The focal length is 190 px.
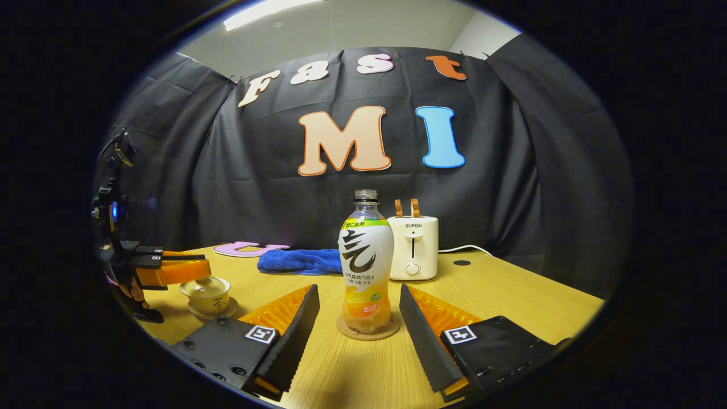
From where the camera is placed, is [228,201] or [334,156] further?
[228,201]

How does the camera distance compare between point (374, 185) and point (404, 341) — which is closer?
point (404, 341)

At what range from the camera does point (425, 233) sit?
408 mm

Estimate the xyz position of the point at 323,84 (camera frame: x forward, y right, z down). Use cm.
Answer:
(70.7, -20.8, -71.9)

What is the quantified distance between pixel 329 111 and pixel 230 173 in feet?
2.215

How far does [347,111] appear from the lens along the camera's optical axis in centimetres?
69.0

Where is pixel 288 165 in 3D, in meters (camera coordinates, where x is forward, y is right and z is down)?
(0.760, -0.344, -0.229)

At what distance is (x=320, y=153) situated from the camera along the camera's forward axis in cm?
71.1

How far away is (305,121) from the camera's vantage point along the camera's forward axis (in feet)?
2.290

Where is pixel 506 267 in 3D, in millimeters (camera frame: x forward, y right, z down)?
(397, 431, 200)

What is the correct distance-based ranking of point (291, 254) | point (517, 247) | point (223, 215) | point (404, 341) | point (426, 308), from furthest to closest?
point (223, 215), point (517, 247), point (291, 254), point (404, 341), point (426, 308)

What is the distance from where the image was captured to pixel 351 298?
19.9 centimetres

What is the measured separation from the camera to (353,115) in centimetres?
68.1

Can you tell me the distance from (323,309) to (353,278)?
0.539 feet

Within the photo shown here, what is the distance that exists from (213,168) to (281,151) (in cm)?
51.3

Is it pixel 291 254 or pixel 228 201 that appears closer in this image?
pixel 291 254

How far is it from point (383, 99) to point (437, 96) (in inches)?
10.07

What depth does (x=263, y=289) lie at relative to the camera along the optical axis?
33.6cm

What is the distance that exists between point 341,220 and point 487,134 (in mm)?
785

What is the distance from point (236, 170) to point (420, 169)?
94.7cm

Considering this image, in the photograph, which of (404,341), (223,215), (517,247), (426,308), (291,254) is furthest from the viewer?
(223,215)

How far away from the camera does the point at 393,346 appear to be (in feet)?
0.570

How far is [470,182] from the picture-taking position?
63.5 centimetres
